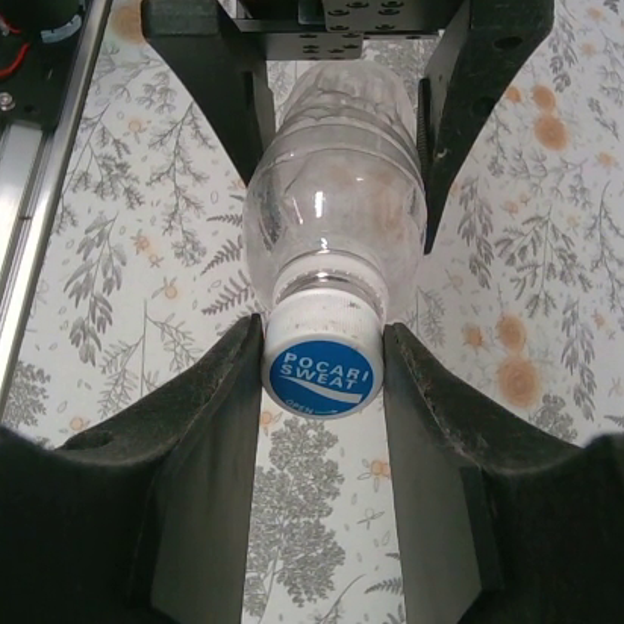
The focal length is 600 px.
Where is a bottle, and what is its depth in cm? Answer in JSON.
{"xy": [335, 214], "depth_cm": 17.1}
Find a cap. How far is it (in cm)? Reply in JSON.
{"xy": [321, 350], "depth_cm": 13.5}
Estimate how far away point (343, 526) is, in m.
0.415
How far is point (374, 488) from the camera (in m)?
0.431
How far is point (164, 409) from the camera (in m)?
0.089
